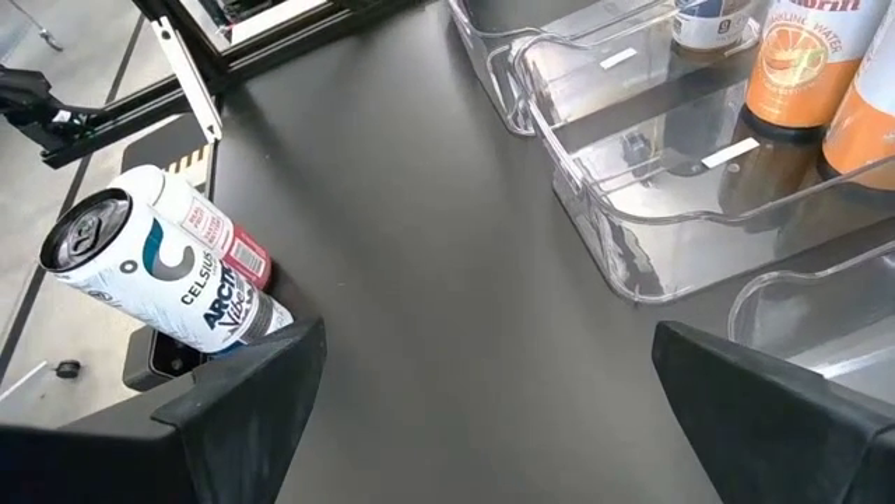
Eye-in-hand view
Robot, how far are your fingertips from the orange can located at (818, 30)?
29.0 cm
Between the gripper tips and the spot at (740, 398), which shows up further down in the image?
the spot at (740, 398)
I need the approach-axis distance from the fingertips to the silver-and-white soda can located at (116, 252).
12.1 cm
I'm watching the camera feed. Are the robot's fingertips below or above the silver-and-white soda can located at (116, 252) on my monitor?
below
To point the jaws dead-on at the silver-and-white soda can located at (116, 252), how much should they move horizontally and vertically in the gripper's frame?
left 18.1 cm, then down 2.4 cm
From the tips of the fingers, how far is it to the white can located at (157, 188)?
28.4 cm
